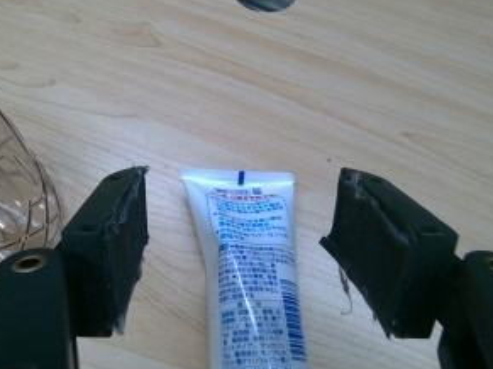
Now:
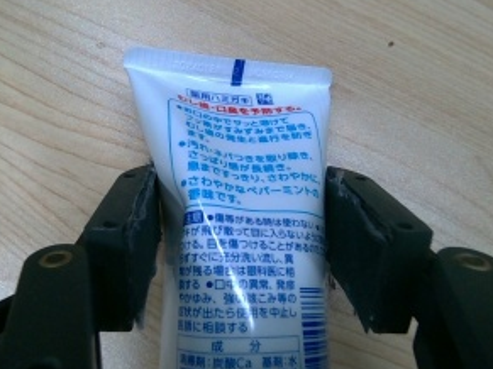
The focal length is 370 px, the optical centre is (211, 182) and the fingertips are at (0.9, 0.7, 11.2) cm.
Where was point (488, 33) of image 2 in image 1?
[384, 152]
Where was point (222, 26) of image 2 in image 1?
[233, 154]
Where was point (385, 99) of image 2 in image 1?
[328, 189]
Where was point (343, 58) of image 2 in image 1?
[302, 169]
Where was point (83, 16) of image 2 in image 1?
[156, 152]
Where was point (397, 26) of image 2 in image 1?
[332, 150]
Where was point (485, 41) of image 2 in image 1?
[382, 156]
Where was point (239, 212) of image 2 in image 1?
[246, 244]
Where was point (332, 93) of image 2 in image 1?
[296, 187]
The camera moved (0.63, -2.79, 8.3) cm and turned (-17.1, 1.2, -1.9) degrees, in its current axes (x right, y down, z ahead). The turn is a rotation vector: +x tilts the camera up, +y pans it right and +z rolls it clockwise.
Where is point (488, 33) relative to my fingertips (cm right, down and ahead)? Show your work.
Same point in image 1: (384, 152)
Lens distortion: small
Without the rotation = (384, 152) rotated by (17.1, -1.2, 1.9) degrees = (389, 42)
Parallax in x = 389 - 488 = -99 px
Pixels from centre = 389 - 211 = 178 px
Depth = (focal length * move right - pixels from centre * move ahead) / parallax = (370 * 0.63 - 178 * 8.3) / (-99) = (233.1 - 1477.4) / (-99) = -1244.3 / (-99) = 12.6 cm
Right of the camera: about 9.6 cm
Down from the camera: about -5.2 cm
Offset = (right, down, depth) - fingertips = (9.6, -5.2, 12.6) - (0.9, 0.7, 11.2) = (8.7, -5.9, 1.4) cm
If I closed now, would that point be between the fingertips? no
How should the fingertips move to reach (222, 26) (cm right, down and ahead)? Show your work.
Same point in image 1: (233, 154)
Lens distortion: small, but there's too little parallax to triangulate reliably
Depth: about 12.2 cm
Right of the camera = (x - centre x) * depth / focal length = (222 - 211) * 12.2 / 370 = 0.4 cm
Down from the camera = (y - centre y) * depth / focal length = (26 - 182) * 12.2 / 370 = -5.1 cm
Offset = (right, down, depth) - fingertips = (0.4, -5.1, 12.2) - (0.9, 0.7, 11.2) = (-0.5, -5.8, 1.0) cm
If I closed now, would that point be between the fingertips? no
